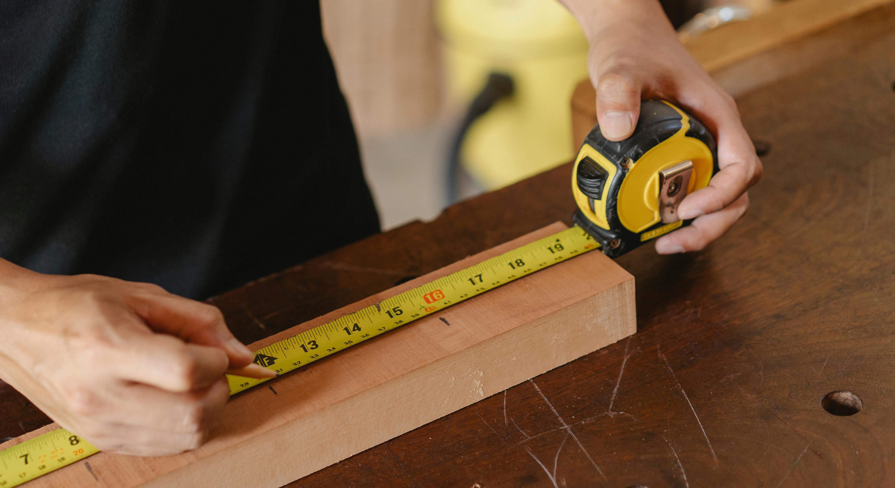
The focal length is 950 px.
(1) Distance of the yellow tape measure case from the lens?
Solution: 47.8 centimetres
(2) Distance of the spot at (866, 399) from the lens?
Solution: 43.7 centimetres
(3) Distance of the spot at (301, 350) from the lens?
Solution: 45.4 centimetres
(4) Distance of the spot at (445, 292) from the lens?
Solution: 47.8 centimetres
